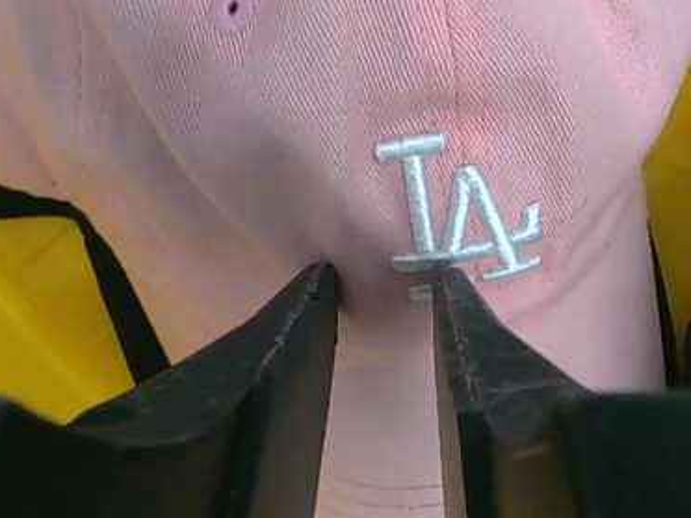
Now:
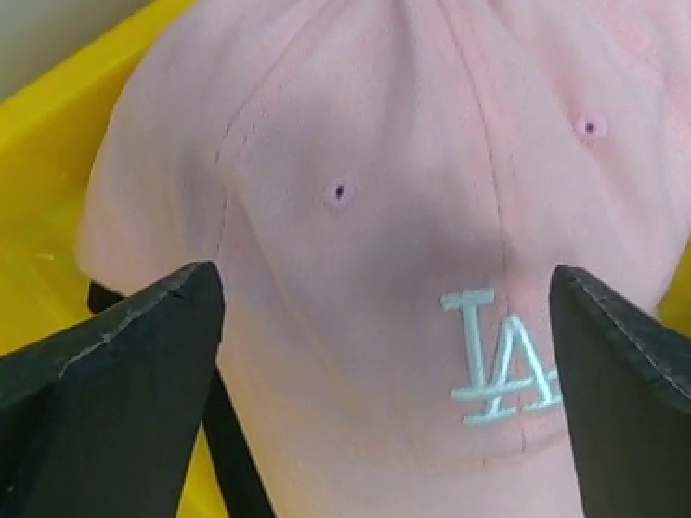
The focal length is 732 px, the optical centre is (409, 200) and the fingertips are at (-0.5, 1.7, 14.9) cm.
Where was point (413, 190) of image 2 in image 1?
out of view
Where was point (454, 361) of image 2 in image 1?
[394, 223]
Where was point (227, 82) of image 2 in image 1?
out of view
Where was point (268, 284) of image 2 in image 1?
[150, 138]
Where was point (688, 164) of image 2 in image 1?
out of view
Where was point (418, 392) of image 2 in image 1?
[351, 263]
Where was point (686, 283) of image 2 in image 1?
[668, 146]
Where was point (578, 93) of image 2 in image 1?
out of view
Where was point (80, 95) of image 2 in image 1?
out of view
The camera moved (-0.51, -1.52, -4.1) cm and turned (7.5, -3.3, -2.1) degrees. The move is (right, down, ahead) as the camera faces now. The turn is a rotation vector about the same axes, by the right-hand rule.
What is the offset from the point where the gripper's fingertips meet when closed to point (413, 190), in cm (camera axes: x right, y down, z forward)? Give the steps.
Same point in image 1: out of view, so can't triangulate
Depth by eye ≈ 17.6 cm
Right of the camera = (x - centre x) * depth / focal length = (413 - 409) * 17.6 / 732 = 0.1 cm
Down from the camera = (y - centre y) * depth / focal length = (190 - 200) * 17.6 / 732 = -0.2 cm
From the fingertips = (right, down, depth) - fingertips = (0.1, -0.2, 17.6) - (-0.5, 1.7, 14.9) = (0.6, -1.9, 2.7) cm
Is that point where the fingertips would close? no
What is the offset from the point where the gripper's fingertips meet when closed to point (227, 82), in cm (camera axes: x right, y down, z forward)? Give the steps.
Same point in image 1: out of view, so can't triangulate
Depth by eye ≈ 18.4 cm
Right of the camera = (x - centre x) * depth / focal length = (227 - 409) * 18.4 / 732 = -4.6 cm
Down from the camera = (y - centre y) * depth / focal length = (82 - 200) * 18.4 / 732 = -3.0 cm
From the fingertips = (right, down, depth) - fingertips = (-4.6, -3.0, 18.4) - (-0.5, 1.7, 14.9) = (-4.1, -4.7, 3.5) cm
Is that point where the fingertips would close? no
